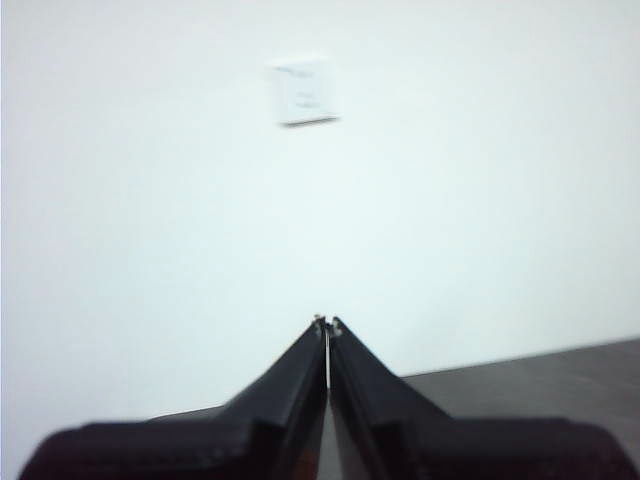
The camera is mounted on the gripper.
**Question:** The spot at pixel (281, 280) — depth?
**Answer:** 77.7 centimeters

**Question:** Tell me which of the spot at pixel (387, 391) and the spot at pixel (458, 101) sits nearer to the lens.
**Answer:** the spot at pixel (387, 391)

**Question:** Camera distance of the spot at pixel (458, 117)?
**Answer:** 76.1 centimeters

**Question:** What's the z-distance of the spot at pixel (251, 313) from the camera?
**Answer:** 77.8 centimeters

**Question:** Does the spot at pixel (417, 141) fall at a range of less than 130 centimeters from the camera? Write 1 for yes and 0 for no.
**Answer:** 1

